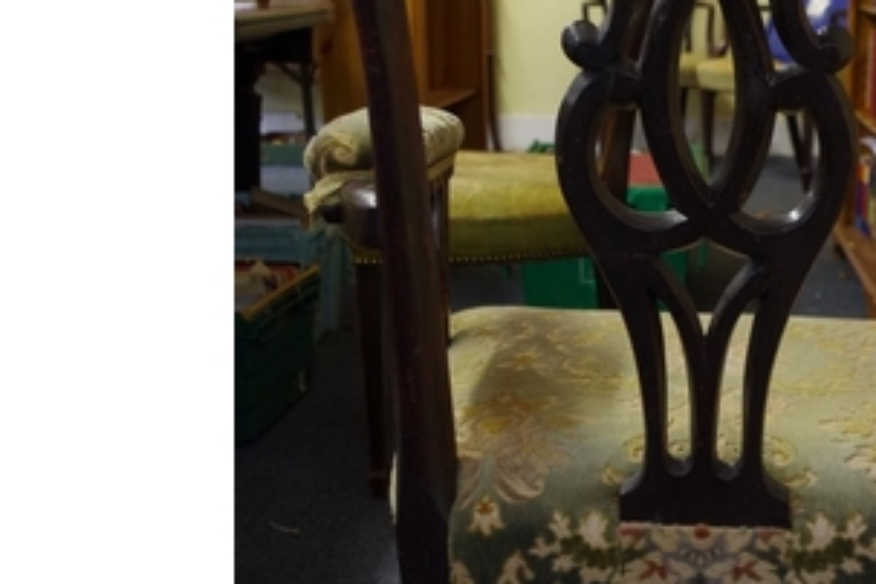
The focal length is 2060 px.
What depth would a depth sensor at the camera report for the green plastic crate @ 273,351? approx. 316 centimetres
Judging from the image, how far is the seat cushion @ 706,573 from the green plastic crate @ 273,351? approx. 166 centimetres
point 278,518 or point 585,559 nearer to camera point 585,559
